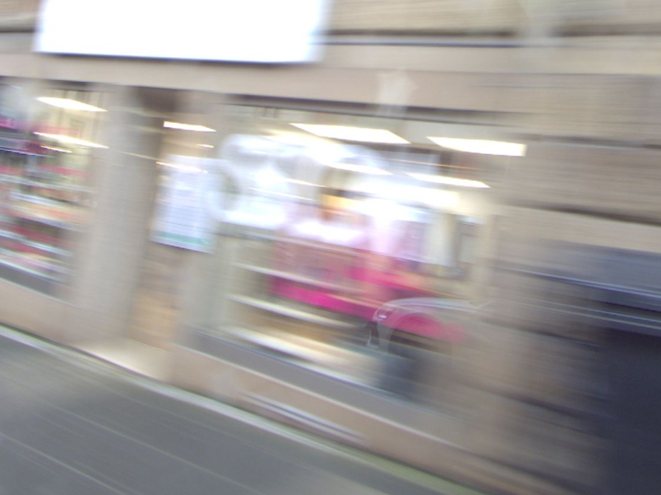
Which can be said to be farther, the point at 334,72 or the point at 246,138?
the point at 246,138

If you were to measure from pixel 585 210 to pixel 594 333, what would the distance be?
1.23 m

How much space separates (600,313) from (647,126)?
58.1 inches

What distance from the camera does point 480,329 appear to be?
3.66m

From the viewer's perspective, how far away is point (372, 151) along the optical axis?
740cm

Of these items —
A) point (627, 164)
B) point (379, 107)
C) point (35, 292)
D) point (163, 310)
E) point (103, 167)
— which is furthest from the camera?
point (163, 310)

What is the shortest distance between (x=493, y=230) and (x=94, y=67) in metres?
3.94

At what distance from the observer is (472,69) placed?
3.83 m

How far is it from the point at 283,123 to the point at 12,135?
121 inches

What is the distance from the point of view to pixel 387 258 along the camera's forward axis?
4.05 meters

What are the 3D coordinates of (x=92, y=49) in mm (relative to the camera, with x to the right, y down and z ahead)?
(-2172, -1743, 5501)

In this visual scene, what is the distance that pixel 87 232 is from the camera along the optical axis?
17.9ft

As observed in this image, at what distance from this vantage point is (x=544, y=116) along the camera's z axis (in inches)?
139

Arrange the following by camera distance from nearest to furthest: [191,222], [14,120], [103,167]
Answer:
[191,222] < [103,167] < [14,120]

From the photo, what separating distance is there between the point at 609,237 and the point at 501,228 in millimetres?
577

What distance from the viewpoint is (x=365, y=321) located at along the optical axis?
523 centimetres

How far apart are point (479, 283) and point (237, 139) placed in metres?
2.32

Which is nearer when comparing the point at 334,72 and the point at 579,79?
the point at 579,79

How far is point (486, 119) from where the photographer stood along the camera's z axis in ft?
12.3

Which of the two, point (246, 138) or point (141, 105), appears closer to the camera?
point (246, 138)

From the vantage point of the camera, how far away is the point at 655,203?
10.6 ft

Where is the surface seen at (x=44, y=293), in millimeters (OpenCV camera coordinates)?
(-2699, 413, 5781)

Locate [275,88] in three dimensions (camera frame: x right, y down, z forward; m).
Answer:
(-0.41, -1.14, 4.51)
